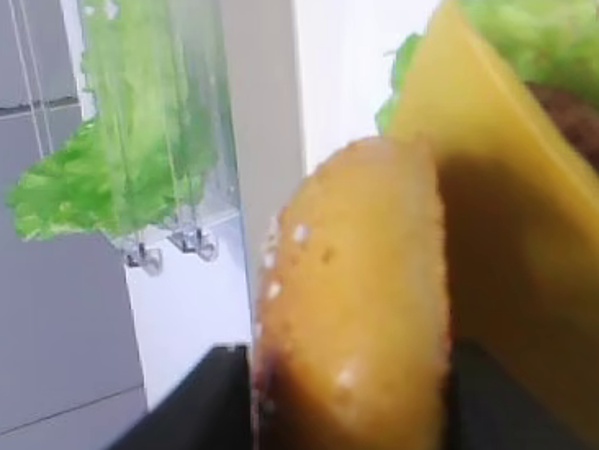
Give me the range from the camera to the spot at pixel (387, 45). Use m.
Around 0.248 metres.

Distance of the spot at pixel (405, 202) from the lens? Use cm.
Approximately 11.4 centimetres.

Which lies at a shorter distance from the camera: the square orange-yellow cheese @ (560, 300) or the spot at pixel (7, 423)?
That would be the square orange-yellow cheese @ (560, 300).

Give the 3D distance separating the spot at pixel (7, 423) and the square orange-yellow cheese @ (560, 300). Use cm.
I'd say 95.1 centimetres.

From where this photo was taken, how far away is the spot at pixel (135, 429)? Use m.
I'd say 0.091 metres.

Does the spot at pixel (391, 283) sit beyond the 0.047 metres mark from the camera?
yes

